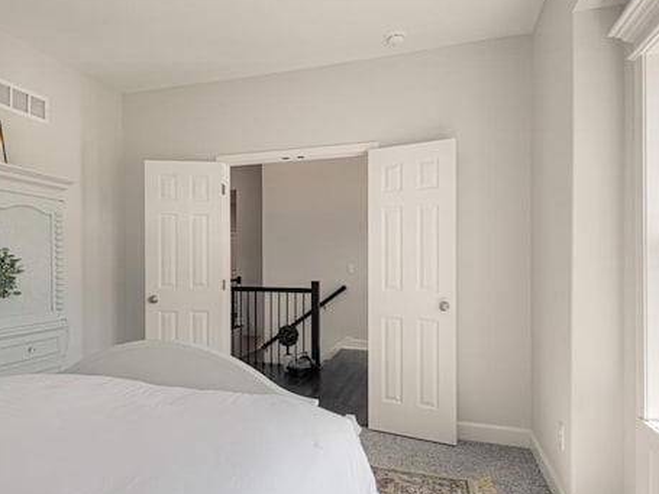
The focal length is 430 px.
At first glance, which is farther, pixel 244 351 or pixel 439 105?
pixel 244 351

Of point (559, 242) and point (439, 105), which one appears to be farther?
point (439, 105)

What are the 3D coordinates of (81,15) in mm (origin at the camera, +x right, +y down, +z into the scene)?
(-1563, -1456, 2603)

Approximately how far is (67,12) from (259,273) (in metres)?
5.09

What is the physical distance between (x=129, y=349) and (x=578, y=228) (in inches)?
80.4

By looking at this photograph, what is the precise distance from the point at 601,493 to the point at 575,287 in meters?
0.91

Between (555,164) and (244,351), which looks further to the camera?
(244,351)

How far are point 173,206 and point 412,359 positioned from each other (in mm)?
2255

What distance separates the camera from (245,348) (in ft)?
19.2

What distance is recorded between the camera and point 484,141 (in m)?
3.09

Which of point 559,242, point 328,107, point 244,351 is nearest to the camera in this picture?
point 559,242

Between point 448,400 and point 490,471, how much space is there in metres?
0.52

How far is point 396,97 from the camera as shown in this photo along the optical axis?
3.27 m

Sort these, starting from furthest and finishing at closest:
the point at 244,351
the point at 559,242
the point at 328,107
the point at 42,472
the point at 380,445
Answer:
1. the point at 244,351
2. the point at 328,107
3. the point at 380,445
4. the point at 559,242
5. the point at 42,472

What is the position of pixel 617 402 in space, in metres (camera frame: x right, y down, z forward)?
(1.25, 0.68, 1.99)

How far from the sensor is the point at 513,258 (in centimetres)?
302

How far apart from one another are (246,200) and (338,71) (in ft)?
14.2

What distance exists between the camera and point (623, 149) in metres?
2.02

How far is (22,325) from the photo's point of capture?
2.33 m

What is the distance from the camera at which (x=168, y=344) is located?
5.40 ft

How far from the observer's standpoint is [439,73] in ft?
10.5

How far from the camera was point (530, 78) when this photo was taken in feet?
9.90

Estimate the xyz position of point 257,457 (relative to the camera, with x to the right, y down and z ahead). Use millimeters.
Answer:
(-164, 470, 928)
